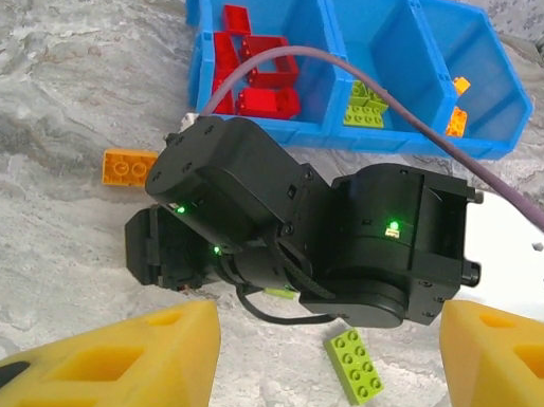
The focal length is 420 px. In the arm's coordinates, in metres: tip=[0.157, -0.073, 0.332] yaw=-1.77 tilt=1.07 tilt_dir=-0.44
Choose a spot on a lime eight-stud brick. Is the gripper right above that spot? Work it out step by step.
Lime eight-stud brick: pixel (355, 369)
Spot straight below the gripper: (175, 401)
Offset right in the picture ~ 0.160 m
Offset up in the picture ~ 0.032 m
Picture right, in the arm's axes = (cos(yaw), sin(yaw)) = (cos(-1.77), sin(-1.77)) = (-0.198, -0.980)
Picture up, in the arm's axes = (-sin(yaw), cos(yaw)) = (0.980, -0.198)
Move = offset right * picture right + offset up * picture up = 0.160 * (-0.198, -0.980) + 0.032 * (0.980, -0.198) = (0.000, -0.163) m
New position = tip + move = (0.157, -0.073) + (0.000, -0.163) = (0.157, -0.236) m
Length of the move = sqrt(0.000**2 + (-0.163)**2) = 0.163 m
Lined up (within 0.02 m)? 0.163 >= 0.02, so no
